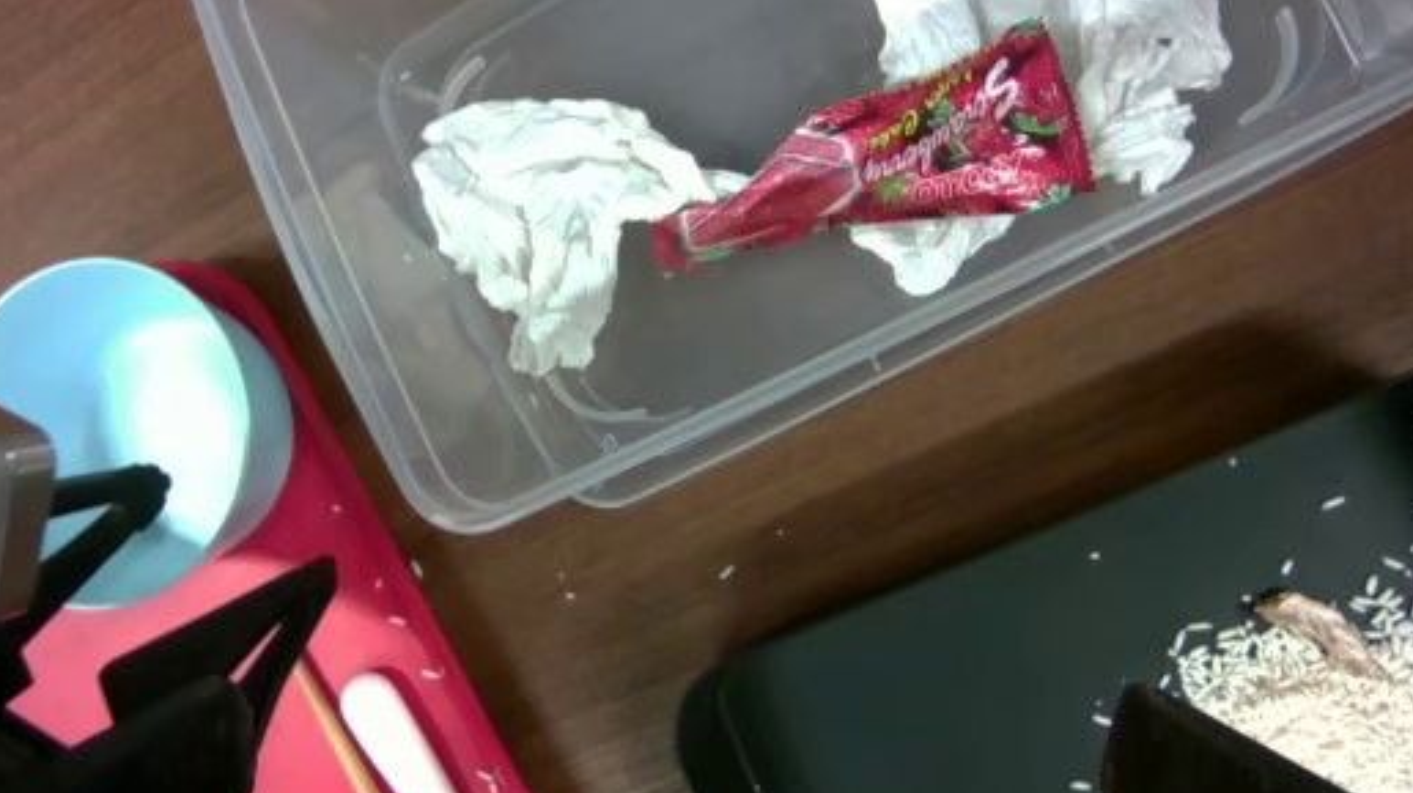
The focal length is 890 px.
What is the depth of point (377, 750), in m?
0.322
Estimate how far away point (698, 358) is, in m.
0.312
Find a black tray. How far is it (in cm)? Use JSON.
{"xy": [890, 739], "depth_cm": 29.9}
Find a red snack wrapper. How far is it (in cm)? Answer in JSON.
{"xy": [956, 144], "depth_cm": 27.0}
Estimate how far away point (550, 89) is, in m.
0.324
